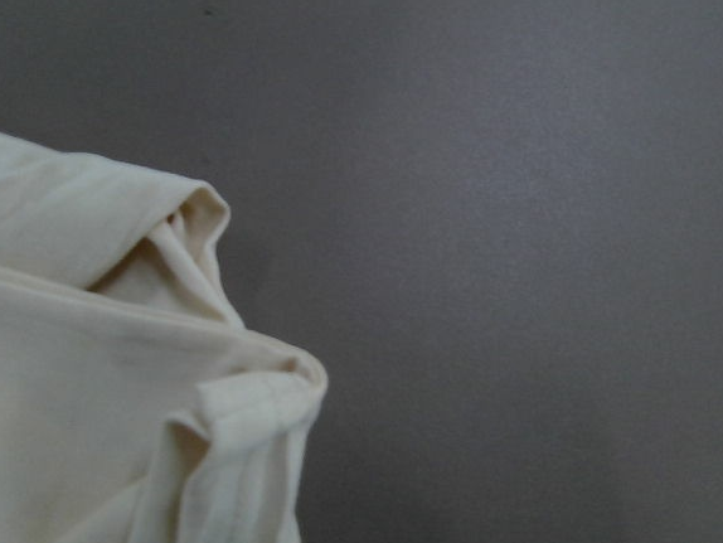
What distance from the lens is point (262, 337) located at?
5.92 inches

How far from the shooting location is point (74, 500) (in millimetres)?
141

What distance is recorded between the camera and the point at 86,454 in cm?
14.3

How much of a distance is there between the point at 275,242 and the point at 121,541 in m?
0.085

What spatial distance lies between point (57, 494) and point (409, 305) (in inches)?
4.04

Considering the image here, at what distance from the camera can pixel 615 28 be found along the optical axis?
0.202 m

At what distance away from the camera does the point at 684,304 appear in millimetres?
180

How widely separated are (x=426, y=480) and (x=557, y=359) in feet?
0.173

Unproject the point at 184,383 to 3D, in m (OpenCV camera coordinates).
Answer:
(-0.044, 0.028, 0.146)

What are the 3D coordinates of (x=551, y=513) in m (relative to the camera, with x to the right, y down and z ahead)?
(0.053, 0.067, 0.161)

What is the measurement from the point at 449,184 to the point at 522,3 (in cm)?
7.4

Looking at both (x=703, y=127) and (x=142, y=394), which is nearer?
(x=142, y=394)

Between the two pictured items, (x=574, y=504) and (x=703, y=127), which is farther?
(x=703, y=127)

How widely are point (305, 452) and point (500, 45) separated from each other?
14.5cm

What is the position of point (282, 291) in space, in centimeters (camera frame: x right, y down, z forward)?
(-2.3, 0.6, 16.8)

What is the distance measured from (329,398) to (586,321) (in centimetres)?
8.1

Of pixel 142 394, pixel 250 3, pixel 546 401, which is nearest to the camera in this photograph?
pixel 142 394

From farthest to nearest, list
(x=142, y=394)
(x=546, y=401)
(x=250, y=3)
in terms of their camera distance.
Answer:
(x=250, y=3), (x=546, y=401), (x=142, y=394)

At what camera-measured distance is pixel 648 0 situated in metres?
0.207

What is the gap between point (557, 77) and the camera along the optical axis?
0.195 meters

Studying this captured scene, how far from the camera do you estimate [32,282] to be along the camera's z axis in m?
0.141

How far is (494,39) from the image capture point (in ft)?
0.644

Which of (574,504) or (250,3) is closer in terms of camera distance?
(574,504)
